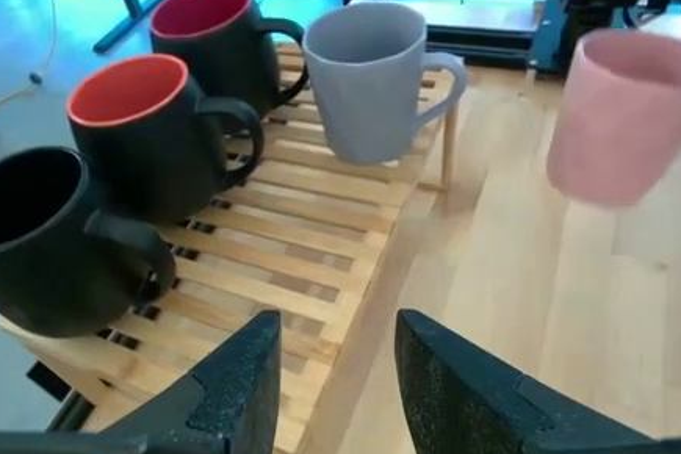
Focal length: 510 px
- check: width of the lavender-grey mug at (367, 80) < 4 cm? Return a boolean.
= false
